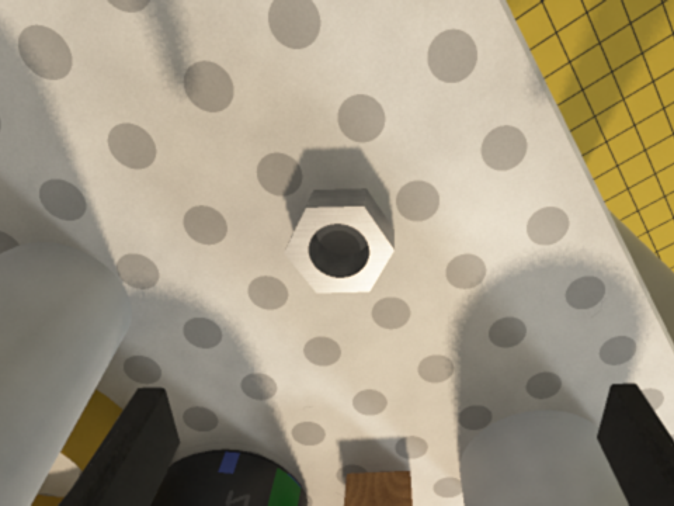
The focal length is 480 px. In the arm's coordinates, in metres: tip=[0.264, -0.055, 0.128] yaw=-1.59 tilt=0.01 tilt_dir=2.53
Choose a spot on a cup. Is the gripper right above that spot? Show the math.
Cup: at (27, 364)
Going straight down, the gripper lands at: (392, 257)
Gap right in the picture ≈ -0.100 m
Gap up in the picture ≈ -0.004 m
Picture right, in the arm's axes = (cos(yaw), sin(yaw)) = (cos(-1.59), sin(-1.59)) = (-0.019, -1.000)
Picture up, in the arm's axes = (-sin(yaw), cos(yaw)) = (1.000, -0.019)
Move = gap right * picture right + gap up * picture up = -0.100 * (-0.019, -1.000) + (-0.004) * (1.000, -0.019) = (-0.002, 0.100) m
Target = tip + move = (0.264, -0.055) + (-0.002, 0.100) = (0.262, 0.045) m
Length of the move = sqrt((-0.002)^2 + 0.100^2) = 0.100 m
Lined up (within 0.02 m)? 0.100 >= 0.02, so no
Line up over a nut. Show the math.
Nut: at (333, 264)
Going straight down, the gripper lands at: (392, 257)
Gap right in the picture ≈ -0.021 m
Gap up in the picture ≈ 0.002 m
Picture right, in the arm's axes = (cos(yaw), sin(yaw)) = (cos(-1.59), sin(-1.59)) = (-0.019, -1.000)
Picture up, in the arm's axes = (-sin(yaw), cos(yaw)) = (1.000, -0.019)
Move = gap right * picture right + gap up * picture up = -0.021 * (-0.019, -1.000) + 0.002 * (1.000, -0.019) = (0.002, 0.021) m
Target = tip + move = (0.264, -0.055) + (0.002, 0.021) = (0.266, -0.034) m
Length of the move = sqrt(0.002^2 + 0.021^2) = 0.021 m
Lined up before moving (within 0.02 m)? 0.021 >= 0.02, so no
